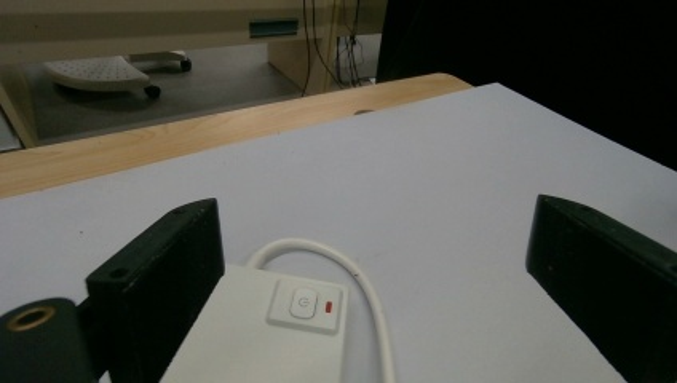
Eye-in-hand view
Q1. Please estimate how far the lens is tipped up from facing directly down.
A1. approximately 50 deg

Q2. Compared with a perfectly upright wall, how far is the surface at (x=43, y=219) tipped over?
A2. approximately 90 deg

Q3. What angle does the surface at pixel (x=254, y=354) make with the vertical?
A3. approximately 89 deg

